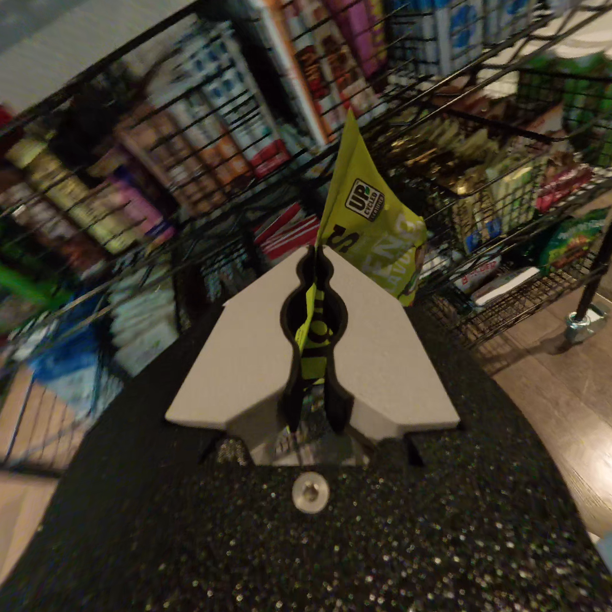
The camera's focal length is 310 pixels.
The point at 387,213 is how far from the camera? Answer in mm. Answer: 161 millimetres
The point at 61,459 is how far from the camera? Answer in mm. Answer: 576 millimetres
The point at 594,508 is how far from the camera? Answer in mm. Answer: 824 millimetres
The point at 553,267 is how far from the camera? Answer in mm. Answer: 657 millimetres
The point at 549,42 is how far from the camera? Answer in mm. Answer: 313 millimetres
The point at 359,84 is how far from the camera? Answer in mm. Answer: 302 millimetres
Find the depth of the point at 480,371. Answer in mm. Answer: 76 millimetres
